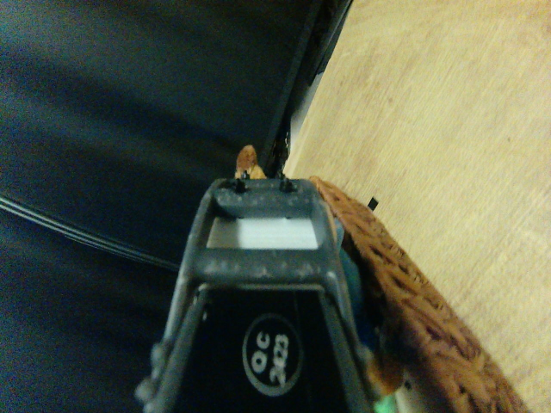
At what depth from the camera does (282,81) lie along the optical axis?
0.582 m

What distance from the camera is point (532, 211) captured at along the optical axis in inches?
5.41

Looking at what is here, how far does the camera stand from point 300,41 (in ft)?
1.864

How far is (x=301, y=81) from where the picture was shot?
596 millimetres

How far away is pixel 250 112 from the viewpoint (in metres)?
0.586

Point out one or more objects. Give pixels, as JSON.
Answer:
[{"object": "tan toy", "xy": [246, 159]}, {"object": "basket wall", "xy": [405, 293]}]

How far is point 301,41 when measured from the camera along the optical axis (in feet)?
1.866
